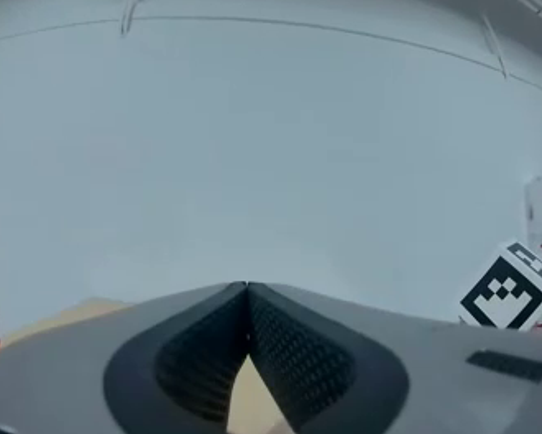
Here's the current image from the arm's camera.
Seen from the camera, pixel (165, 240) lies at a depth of 0.978 m.
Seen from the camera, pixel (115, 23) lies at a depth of 0.950 m.
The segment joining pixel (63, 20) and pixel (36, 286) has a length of 1.535 m.
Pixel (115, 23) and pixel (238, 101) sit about 0.894 m from each other.
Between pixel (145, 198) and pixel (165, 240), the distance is 0.200 m.
